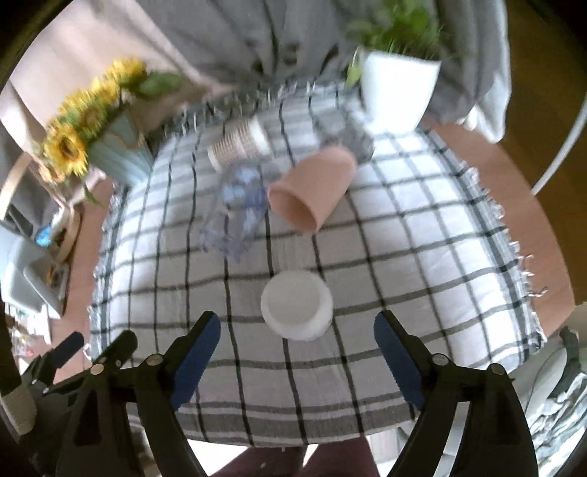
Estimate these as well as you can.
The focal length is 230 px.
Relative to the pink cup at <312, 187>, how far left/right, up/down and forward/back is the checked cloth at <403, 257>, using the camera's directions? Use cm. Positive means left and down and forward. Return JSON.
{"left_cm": -11.2, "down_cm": 7.4, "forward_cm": 1.9}
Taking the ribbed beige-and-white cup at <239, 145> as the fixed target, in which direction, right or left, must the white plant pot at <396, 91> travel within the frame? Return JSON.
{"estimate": "left"}
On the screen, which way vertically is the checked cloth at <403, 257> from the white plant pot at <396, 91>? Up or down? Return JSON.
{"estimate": "down"}
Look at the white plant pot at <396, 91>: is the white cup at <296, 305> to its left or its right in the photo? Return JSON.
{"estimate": "left"}
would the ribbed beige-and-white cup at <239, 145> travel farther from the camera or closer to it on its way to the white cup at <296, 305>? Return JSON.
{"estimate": "closer"}
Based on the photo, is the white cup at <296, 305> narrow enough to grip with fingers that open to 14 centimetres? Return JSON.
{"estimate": true}
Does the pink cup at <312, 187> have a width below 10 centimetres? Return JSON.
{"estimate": true}
